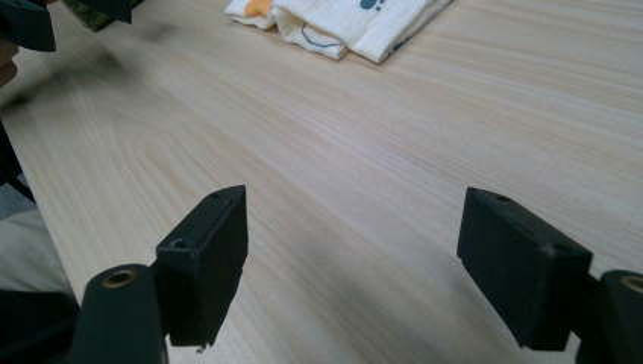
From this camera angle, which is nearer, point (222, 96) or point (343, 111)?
point (343, 111)

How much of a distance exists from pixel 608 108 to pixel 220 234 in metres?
0.15

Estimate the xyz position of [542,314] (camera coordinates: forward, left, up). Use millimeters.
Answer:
(63, -43, -25)

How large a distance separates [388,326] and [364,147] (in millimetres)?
78

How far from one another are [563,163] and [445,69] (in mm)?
71

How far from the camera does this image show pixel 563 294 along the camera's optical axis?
2.42 inches

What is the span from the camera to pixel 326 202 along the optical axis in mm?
146

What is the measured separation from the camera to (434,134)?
14.7 centimetres

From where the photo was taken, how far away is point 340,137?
0.532 ft

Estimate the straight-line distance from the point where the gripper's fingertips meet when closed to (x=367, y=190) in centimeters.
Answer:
3.3

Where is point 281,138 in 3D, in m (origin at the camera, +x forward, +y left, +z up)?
(0.174, 0.020, 0.023)

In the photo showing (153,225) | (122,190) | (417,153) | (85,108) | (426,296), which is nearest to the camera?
(426,296)

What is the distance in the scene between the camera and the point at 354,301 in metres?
0.12

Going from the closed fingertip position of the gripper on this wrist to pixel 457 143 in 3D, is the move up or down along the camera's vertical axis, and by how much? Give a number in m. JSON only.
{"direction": "up", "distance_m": 0.025}

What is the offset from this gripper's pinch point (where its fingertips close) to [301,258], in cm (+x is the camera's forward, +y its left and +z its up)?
(2.3, 1.7, -2.3)

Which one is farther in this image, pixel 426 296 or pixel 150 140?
pixel 150 140

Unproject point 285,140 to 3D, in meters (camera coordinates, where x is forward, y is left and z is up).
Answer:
(0.172, 0.018, 0.022)

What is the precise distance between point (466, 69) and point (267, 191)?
0.12 m

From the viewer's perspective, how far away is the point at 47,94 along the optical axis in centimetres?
28.2

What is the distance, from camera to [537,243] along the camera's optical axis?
0.208 ft

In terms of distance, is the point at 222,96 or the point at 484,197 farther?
the point at 222,96

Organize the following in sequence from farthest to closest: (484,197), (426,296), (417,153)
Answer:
(417,153), (426,296), (484,197)

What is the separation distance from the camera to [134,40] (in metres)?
0.29

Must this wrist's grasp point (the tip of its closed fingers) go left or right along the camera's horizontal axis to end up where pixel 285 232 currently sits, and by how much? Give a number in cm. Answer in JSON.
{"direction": "left", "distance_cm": 2.4}

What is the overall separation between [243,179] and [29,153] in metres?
0.19

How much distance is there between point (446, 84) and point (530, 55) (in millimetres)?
40

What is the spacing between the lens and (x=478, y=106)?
0.485 ft
